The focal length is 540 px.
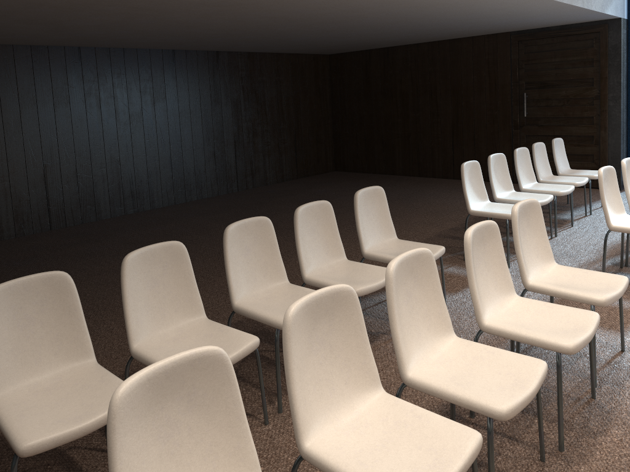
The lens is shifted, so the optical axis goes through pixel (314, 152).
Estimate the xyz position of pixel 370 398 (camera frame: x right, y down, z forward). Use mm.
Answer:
(202, 901, 1975)

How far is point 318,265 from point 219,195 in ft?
19.6

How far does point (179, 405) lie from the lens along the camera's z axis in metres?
1.49

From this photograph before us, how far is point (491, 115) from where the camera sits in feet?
29.4

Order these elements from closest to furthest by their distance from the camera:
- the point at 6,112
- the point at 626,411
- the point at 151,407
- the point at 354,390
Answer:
the point at 151,407, the point at 354,390, the point at 626,411, the point at 6,112

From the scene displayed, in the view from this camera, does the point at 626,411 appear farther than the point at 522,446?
Yes

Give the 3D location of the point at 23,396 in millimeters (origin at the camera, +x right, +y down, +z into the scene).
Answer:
(-1161, 973, 2149)

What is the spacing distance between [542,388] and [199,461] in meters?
2.05

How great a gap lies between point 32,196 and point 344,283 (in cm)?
548

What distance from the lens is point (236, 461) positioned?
1553mm

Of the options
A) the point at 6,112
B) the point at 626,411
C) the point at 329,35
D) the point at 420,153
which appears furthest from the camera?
the point at 420,153

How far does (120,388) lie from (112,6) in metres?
3.98

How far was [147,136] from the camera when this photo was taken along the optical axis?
8.26 metres

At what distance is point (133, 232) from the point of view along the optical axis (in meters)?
6.89

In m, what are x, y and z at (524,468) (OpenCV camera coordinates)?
(0.87, 1.32, 2.24)

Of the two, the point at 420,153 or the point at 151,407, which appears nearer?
the point at 151,407

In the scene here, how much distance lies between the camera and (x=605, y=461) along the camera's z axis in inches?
88.9

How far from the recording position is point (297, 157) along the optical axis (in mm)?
10642

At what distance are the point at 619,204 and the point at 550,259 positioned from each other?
156 cm

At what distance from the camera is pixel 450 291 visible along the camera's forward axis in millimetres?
4260

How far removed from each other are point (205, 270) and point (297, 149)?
18.6ft

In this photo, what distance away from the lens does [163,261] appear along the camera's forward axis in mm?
2731
